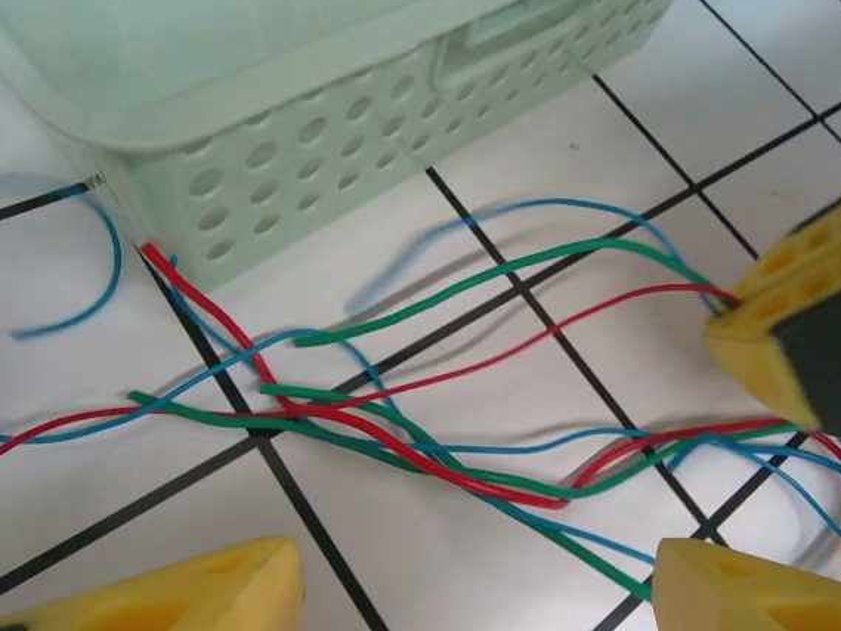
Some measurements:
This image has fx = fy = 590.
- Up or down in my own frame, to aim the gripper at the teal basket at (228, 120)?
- Go up.
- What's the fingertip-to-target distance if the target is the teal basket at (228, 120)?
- Estimated at 0.091 meters.
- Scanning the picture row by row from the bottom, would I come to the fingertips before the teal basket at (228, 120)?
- Yes.
